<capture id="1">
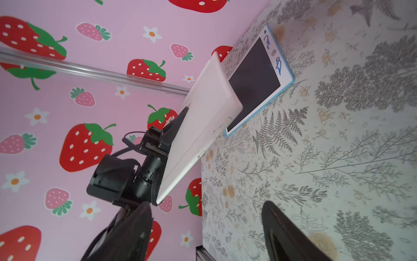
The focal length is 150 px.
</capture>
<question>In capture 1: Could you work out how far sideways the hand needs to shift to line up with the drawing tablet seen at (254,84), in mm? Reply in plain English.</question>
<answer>138 mm right, approximately.</answer>
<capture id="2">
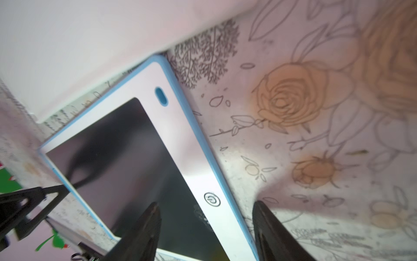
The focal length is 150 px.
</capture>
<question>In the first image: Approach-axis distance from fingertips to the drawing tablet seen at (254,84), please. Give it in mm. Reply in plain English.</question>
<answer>Roughly 376 mm ahead of the tips.</answer>
